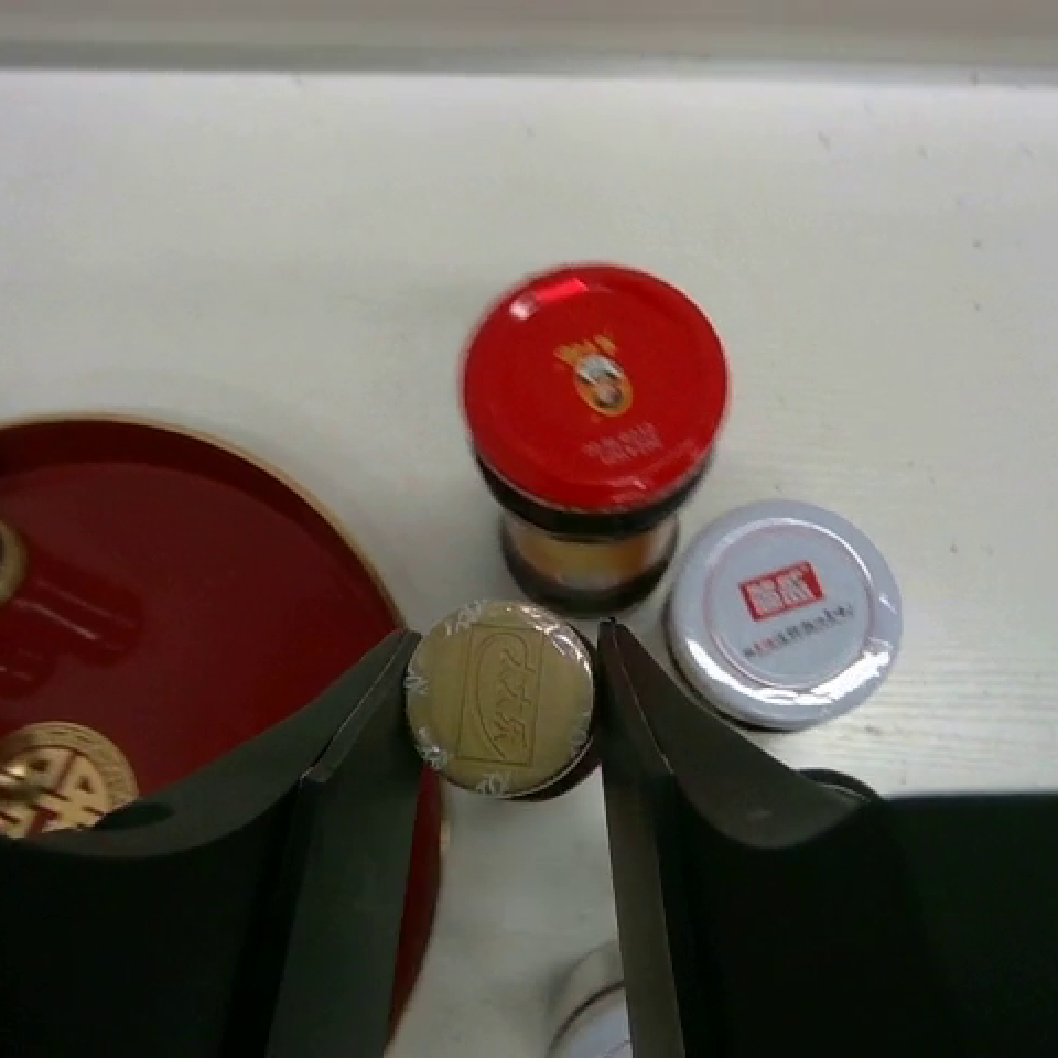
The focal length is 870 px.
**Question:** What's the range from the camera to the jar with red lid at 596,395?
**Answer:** The depth is 0.210m.

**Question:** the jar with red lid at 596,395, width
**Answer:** Somewhere near 0.057m.

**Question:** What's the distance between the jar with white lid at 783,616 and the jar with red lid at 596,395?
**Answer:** Roughly 0.079m in a straight line.

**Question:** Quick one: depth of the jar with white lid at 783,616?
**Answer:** 0.232m.

